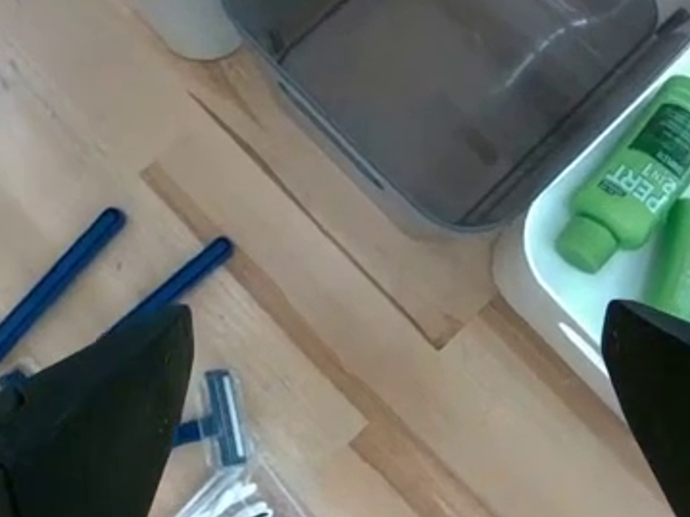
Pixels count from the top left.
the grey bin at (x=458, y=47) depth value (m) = 0.301
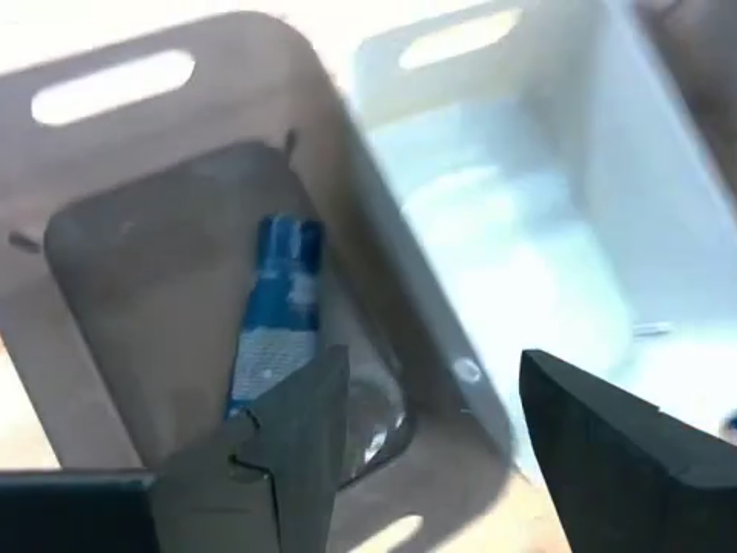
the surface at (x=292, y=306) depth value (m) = 0.222
